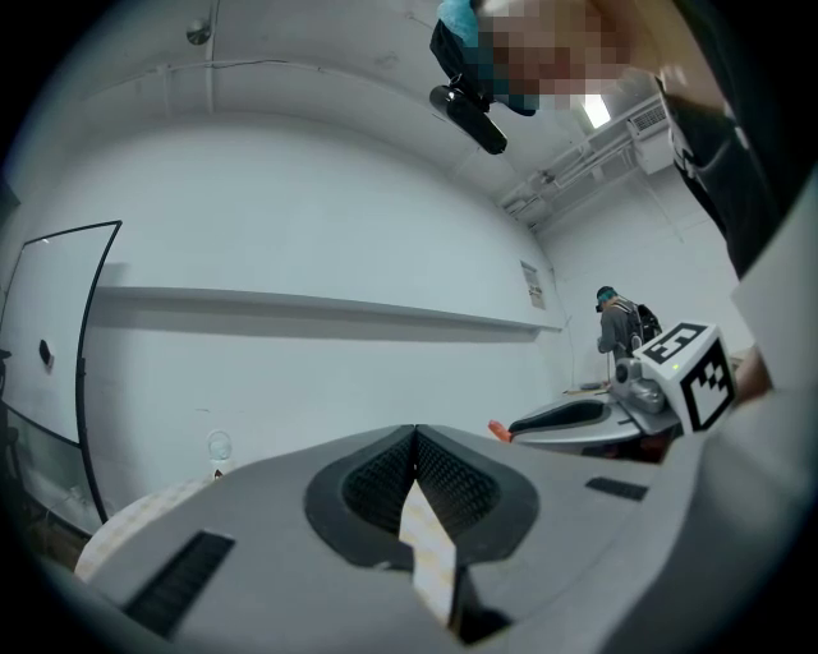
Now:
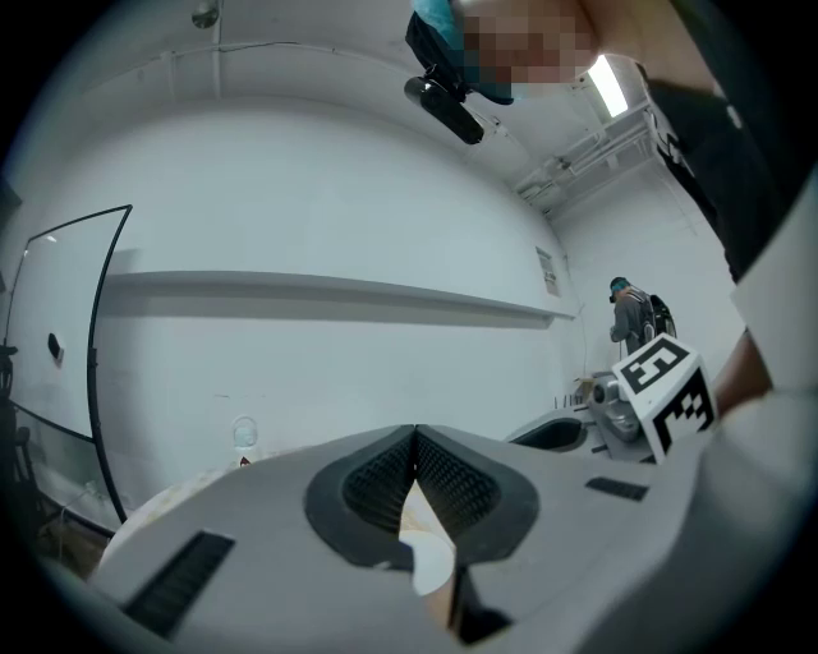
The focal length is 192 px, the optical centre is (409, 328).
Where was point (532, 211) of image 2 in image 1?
[517, 225]
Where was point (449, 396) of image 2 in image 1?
[429, 413]
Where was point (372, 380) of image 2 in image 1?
[349, 397]
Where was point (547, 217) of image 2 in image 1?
[533, 231]
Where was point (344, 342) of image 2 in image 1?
[321, 360]
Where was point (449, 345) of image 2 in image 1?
[429, 361]
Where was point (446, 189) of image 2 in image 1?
[429, 206]
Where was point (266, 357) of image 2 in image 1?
[245, 372]
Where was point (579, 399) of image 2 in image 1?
hidden
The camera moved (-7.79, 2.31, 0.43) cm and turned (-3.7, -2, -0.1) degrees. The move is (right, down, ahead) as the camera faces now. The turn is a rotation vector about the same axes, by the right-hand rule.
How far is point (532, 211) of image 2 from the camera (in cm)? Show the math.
Same point in image 1: (517, 225)
Lens distortion: too large to triangulate
Depth by eye ≈ 186.1 cm
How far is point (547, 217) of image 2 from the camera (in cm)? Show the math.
Same point in image 1: (533, 231)
Lens distortion: too large to triangulate
Depth by eye ≈ 205.3 cm
